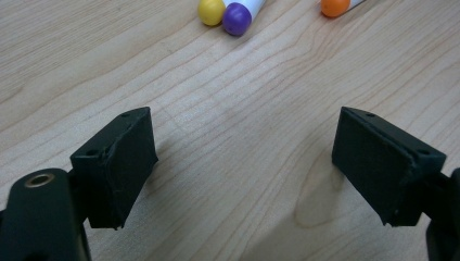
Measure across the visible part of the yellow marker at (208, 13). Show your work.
Actual size ≈ 1.3 cm
Endpoints: (199, 13), (222, 13)
Apparent size = 222 − 199 = 23 px
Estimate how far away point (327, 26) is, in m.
0.132
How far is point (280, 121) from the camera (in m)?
0.108
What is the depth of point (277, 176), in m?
0.098
